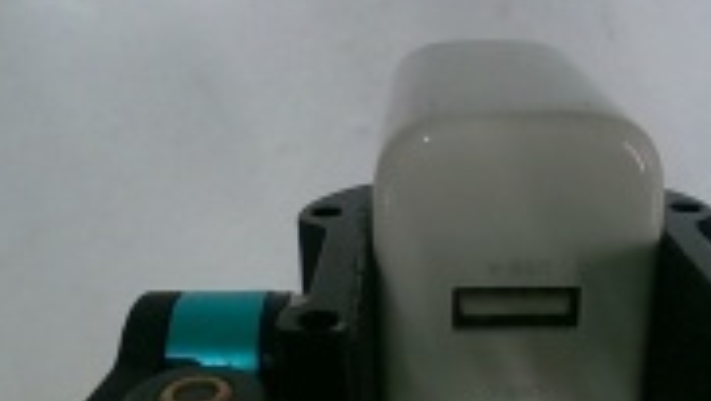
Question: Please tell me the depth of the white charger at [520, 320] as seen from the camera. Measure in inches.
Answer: ~3.8 inches.

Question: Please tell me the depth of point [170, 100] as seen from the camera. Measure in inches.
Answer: ~11.1 inches.

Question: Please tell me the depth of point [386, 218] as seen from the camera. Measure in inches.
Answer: ~3.7 inches.

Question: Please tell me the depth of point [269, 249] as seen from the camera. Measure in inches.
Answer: ~11.3 inches.

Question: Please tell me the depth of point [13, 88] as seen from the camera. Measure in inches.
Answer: ~10.9 inches.

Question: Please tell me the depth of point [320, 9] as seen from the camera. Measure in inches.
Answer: ~11.2 inches.

